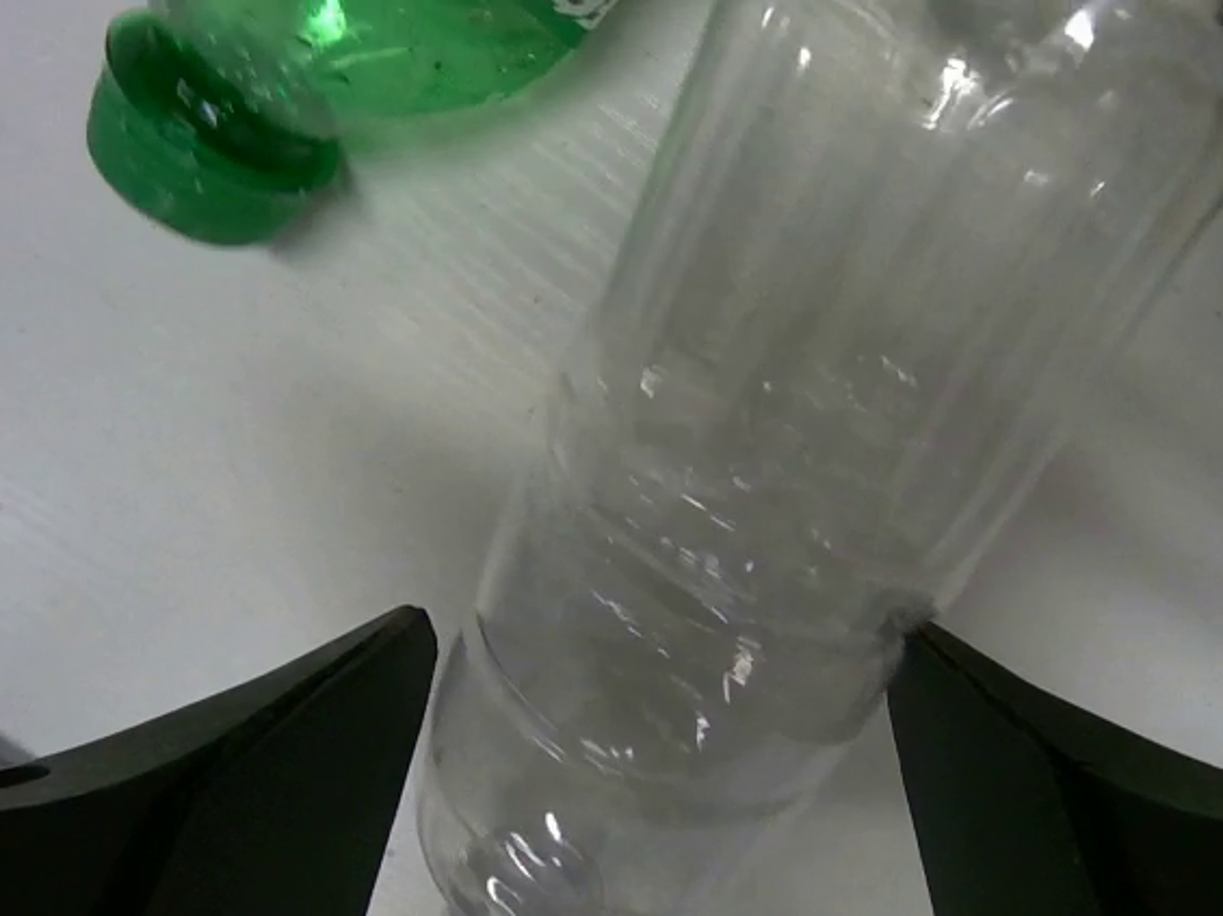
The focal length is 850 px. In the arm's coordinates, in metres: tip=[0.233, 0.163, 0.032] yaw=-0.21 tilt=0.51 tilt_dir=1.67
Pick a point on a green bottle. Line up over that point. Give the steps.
Green bottle: pixel (224, 107)
Going straight down, the gripper lands at: (669, 598)
Offset right in the picture ≈ -0.066 m
Offset up in the picture ≈ 0.082 m
Picture right, in the arm's axes = (cos(yaw), sin(yaw)) = (cos(-0.21), sin(-0.21)) = (0.978, -0.208)
Picture up, in the arm's axes = (-sin(yaw), cos(yaw)) = (0.208, 0.978)
Move = offset right × picture right + offset up × picture up = -0.066 × (0.978, -0.208) + 0.082 × (0.208, 0.978) = (-0.047, 0.094) m
New position = tip + move = (0.233, 0.163) + (-0.047, 0.094) = (0.186, 0.257) m
Distance to move = √((-0.047)² + 0.094²) = 0.105 m
Lined up to begin with (within 0.02 m)? 0.105 ≥ 0.02, so no
